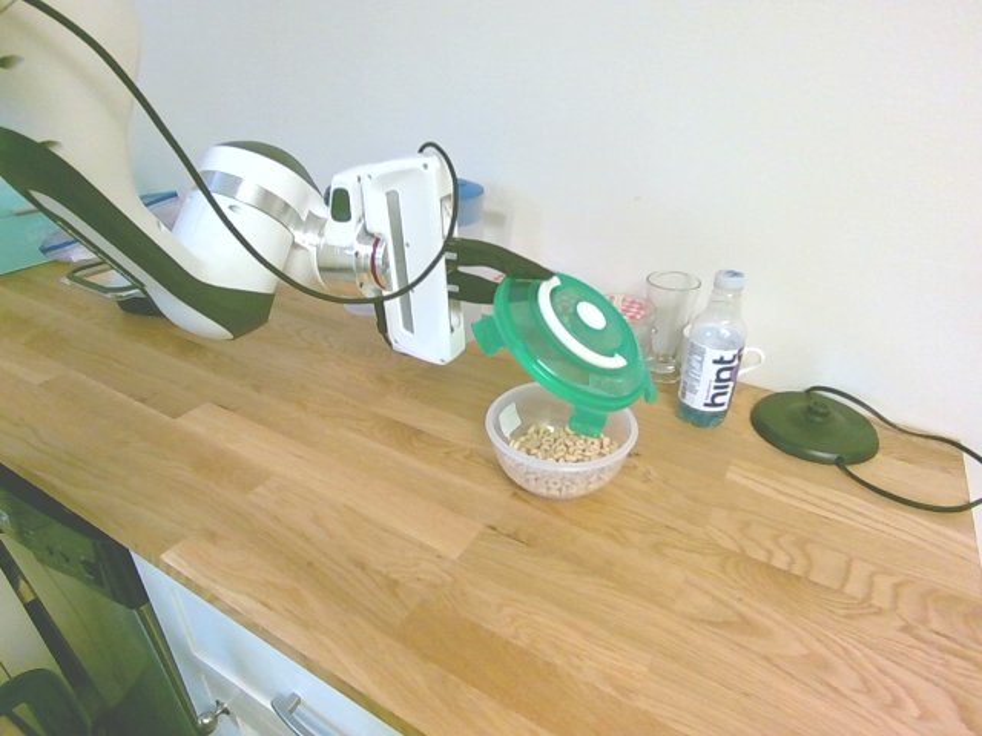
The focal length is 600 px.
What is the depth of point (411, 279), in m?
0.571
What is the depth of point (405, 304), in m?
0.593
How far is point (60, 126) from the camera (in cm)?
33.3
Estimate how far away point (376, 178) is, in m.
0.524
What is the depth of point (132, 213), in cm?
39.4
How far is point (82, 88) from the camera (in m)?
0.326
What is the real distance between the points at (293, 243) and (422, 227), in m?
0.130
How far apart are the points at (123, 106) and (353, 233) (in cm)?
22.2
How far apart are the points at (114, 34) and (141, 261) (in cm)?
14.7
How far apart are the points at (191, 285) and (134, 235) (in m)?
0.069
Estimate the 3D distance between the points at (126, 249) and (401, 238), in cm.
22.4
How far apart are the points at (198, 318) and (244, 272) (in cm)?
5.3
